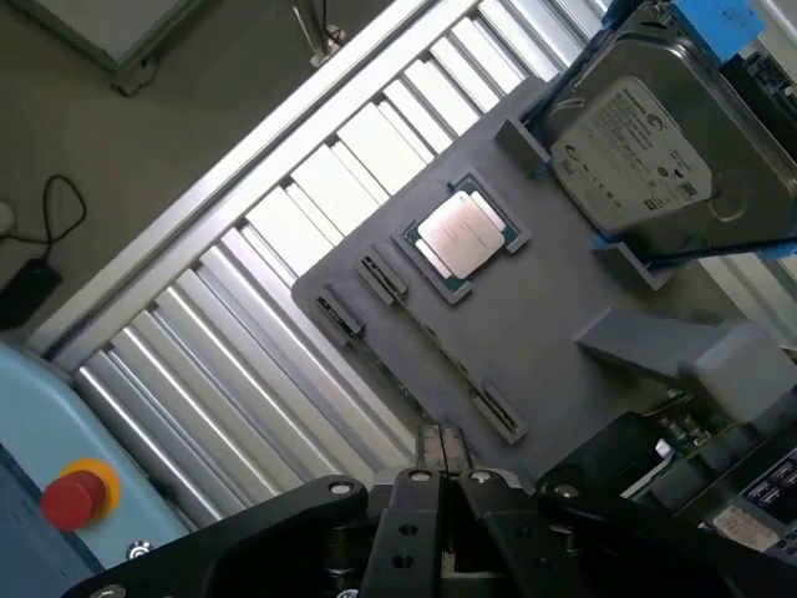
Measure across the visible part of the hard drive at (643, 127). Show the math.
Actual size ~ 10.3 cm
Edges: (588, 53), (735, 250)
Size in pixels = sqrt((735 - 588)**2 + (250 - 53)**2) = 246 px
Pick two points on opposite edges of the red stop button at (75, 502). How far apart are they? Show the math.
Actual size ~ 2.9 cm
Edges: (62, 476), (86, 524)
Size in pixels = sqrt((86 - 62)**2 + (524 - 476)**2) = 54 px
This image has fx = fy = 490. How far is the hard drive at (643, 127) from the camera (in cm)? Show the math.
Depth = focal length * actual size / size in pixels = 490 * 10.3 / 246 = 20.5 cm
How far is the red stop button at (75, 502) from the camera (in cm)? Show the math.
Depth = focal length * actual size / size in pixels = 490 * 2.9 / 54 = 26.3 cm
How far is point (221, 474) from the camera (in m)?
0.33
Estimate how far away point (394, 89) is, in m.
0.31
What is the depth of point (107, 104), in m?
1.17
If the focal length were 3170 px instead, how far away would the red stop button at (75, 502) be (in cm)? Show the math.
Depth = focal length * actual size / size in pixels = 3170 * 2.9 / 54 = 170.2 cm
